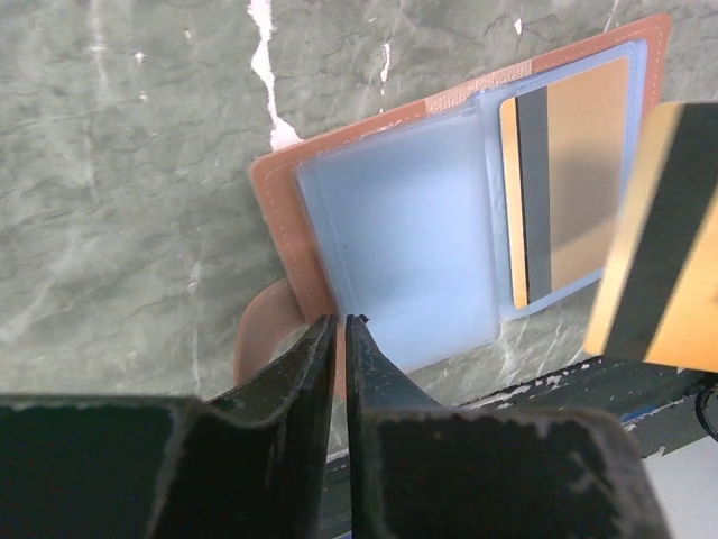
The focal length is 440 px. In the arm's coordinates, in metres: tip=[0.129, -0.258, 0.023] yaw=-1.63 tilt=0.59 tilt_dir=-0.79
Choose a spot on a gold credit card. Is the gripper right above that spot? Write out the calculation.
Gold credit card: pixel (564, 128)
Going straight down, the gripper lands at: (352, 315)
Error right in the picture: about 0.082 m
Error up in the picture: about 0.060 m
Picture right, in the arm's axes = (cos(yaw), sin(yaw)) = (cos(-1.63), sin(-1.63)) = (-0.059, -0.998)
Picture up, in the arm's axes = (-sin(yaw), cos(yaw)) = (0.998, -0.059)
Move = error right * picture right + error up * picture up = 0.082 * (-0.059, -0.998) + 0.060 * (0.998, -0.059) = (0.055, -0.085) m
New position = tip + move = (0.129, -0.258) + (0.055, -0.085) = (0.184, -0.343) m
Distance to move = sqrt(0.055^2 + (-0.085)^2) = 0.101 m
Lined up (within 0.02 m)? 0.101 >= 0.02, so no
